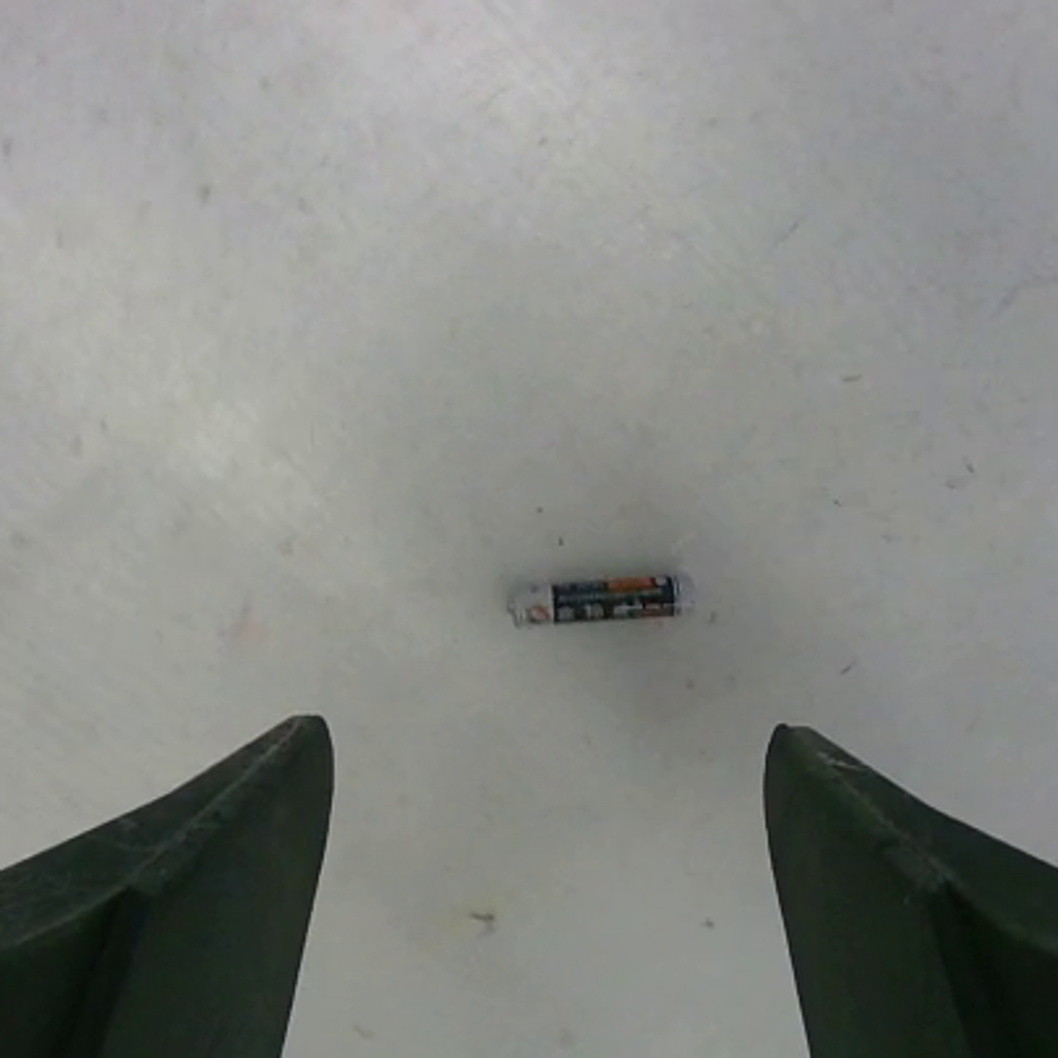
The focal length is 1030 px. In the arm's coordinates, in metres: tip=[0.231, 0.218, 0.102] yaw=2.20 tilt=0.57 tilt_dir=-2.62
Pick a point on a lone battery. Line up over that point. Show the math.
Lone battery: pixel (604, 599)
Where the gripper would land: (523, 567)
Error right in the picture ≈ 0.019 m
Error up in the picture ≈ -0.006 m
Picture right, in the arm's axes = (cos(yaw), sin(yaw)) = (cos(2.20), sin(2.20)) = (-0.589, 0.808)
Picture up, in the arm's axes = (-sin(yaw), cos(yaw)) = (-0.808, -0.589)
Move = error right · picture right + error up · picture up = 0.019 · (-0.589, 0.808) + (-0.006) · (-0.808, -0.589) = (-0.006, 0.019) m
Target = tip + move = (0.231, 0.218) + (-0.006, 0.019) = (0.225, 0.237) m
Distance to move = √((-0.006)² + 0.019²) = 0.01992 m
Lined up before the move (within 0.02 m)? 0.01992 < 0.02, so yes
